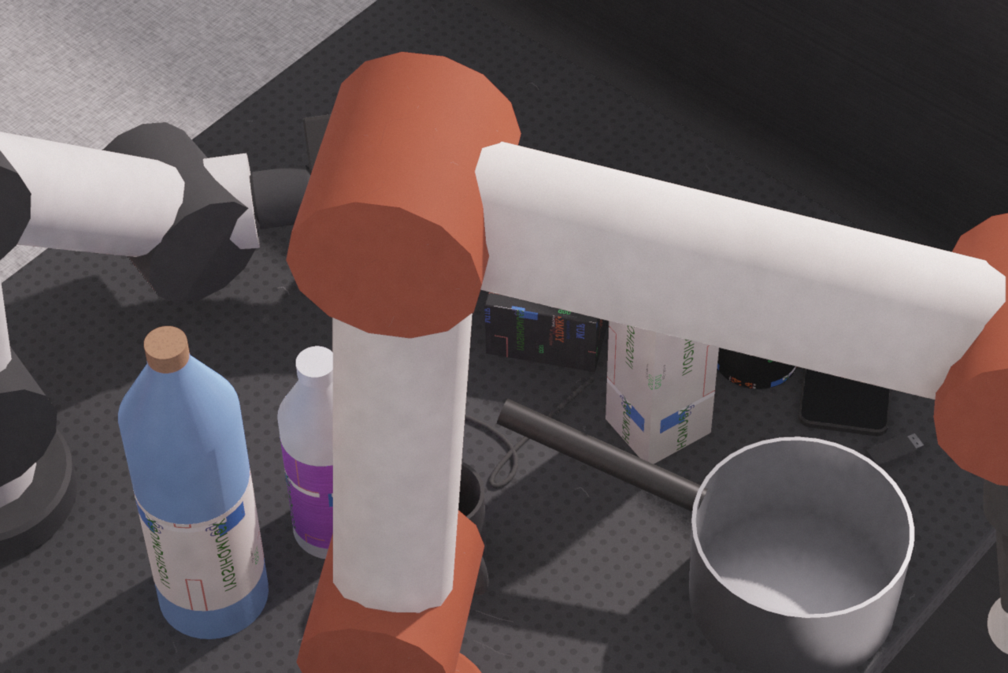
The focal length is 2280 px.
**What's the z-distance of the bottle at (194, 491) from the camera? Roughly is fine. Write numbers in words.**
one hundred sixty-six centimetres

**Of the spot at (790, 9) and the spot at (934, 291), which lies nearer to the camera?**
the spot at (934, 291)

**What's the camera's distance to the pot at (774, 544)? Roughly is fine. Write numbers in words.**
one hundred eighty-five centimetres

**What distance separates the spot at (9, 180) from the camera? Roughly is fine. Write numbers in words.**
one hundred fifty-nine centimetres

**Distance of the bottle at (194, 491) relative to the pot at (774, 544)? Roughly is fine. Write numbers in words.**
forty-nine centimetres

